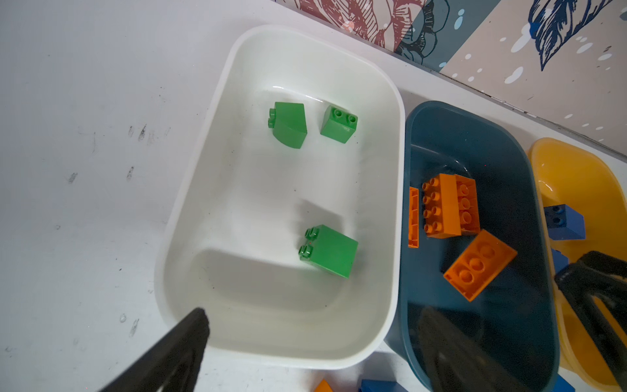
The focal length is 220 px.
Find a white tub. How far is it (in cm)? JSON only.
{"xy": [258, 190], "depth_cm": 21.8}
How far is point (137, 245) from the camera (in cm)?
18.2
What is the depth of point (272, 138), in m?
0.24
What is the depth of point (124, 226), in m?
0.18
